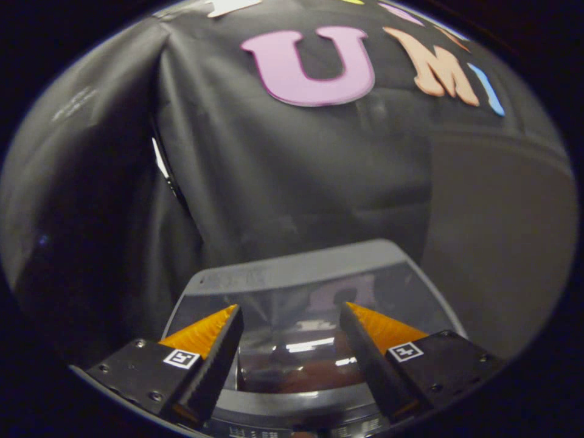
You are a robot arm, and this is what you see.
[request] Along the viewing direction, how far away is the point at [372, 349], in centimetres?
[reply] 7.3 cm
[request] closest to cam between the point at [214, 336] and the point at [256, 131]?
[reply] the point at [214, 336]
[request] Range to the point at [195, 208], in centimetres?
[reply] 36.8 cm
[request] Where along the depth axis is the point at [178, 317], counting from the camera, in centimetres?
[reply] 22.3 cm
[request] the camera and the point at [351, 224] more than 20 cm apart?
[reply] yes
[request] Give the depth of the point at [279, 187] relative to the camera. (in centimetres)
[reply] 46.2 cm
